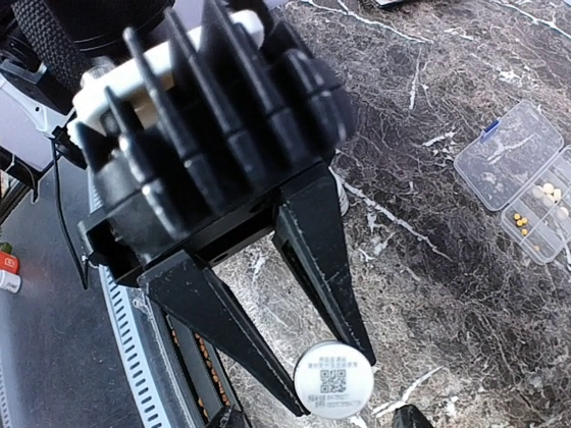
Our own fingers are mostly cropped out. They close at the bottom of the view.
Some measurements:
how far is the pill box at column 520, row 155 away from the gripper tips
No need to be exact. about 0.35 m
